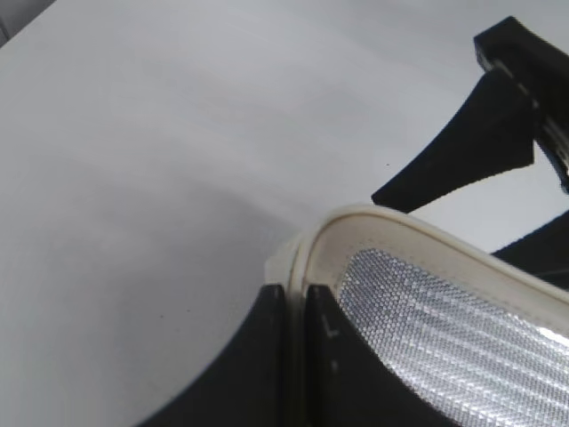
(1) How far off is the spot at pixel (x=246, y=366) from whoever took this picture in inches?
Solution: 3.1 inches.
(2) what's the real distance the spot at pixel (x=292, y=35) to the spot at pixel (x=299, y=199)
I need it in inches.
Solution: 5.8 inches.
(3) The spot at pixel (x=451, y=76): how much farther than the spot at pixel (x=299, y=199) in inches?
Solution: 3.3 inches.
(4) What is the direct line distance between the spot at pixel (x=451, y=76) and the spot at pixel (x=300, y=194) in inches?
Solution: 7.0 inches.
